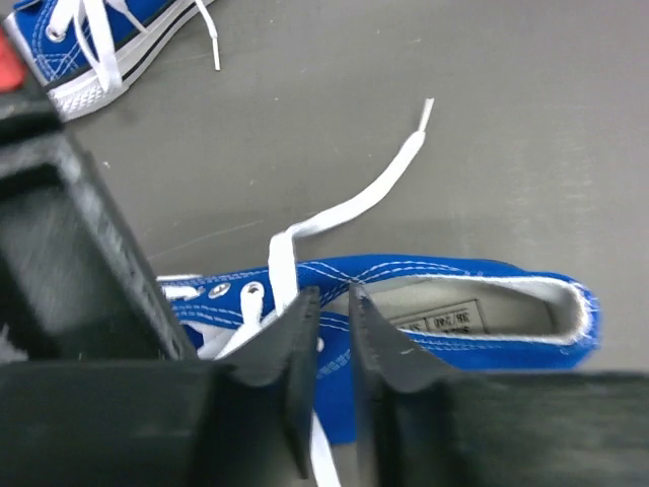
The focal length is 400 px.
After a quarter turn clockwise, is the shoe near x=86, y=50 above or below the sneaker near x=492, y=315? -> above
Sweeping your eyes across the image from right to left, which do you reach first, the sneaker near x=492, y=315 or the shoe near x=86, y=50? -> the sneaker
